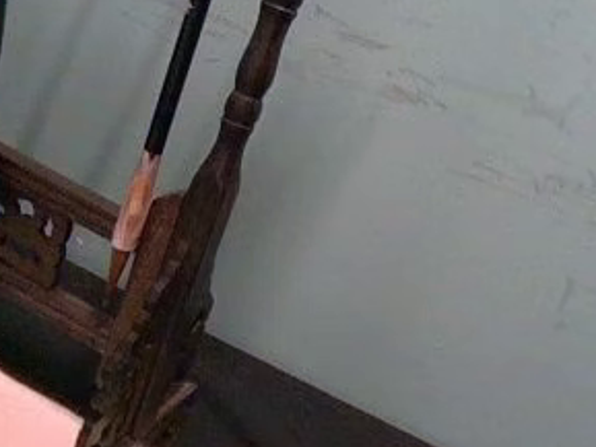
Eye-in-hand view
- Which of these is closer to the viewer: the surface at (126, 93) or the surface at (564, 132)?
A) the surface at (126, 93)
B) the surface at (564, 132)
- B
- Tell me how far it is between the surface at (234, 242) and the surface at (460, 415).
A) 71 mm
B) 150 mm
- B
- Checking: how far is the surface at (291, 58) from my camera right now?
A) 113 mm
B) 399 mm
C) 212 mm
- B
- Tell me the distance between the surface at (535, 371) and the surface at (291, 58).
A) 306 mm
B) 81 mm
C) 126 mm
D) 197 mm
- D
